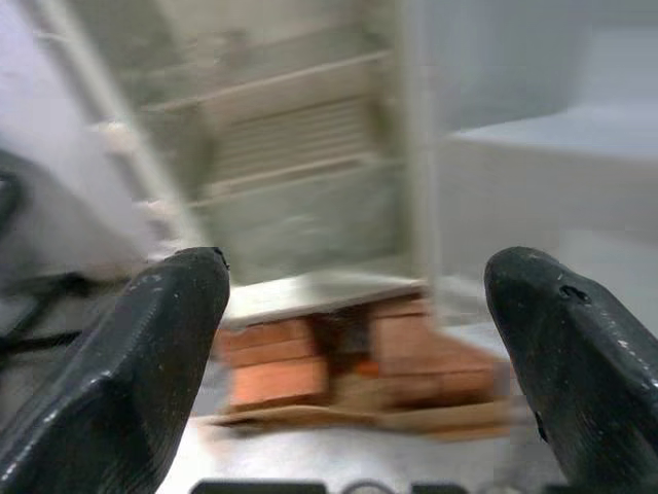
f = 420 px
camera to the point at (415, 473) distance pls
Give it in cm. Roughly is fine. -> Estimated at 78 cm.
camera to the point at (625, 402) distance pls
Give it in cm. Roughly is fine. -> Estimated at 6 cm.
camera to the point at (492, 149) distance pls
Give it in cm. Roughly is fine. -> Estimated at 43 cm.
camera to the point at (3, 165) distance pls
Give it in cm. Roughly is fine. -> Estimated at 110 cm.
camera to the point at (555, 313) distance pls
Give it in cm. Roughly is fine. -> Estimated at 7 cm.
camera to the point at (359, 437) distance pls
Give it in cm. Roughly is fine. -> Estimated at 84 cm.
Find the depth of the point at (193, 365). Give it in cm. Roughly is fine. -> The depth is 8 cm.
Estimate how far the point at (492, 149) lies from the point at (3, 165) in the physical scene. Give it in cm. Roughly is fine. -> Roughly 124 cm in a straight line.
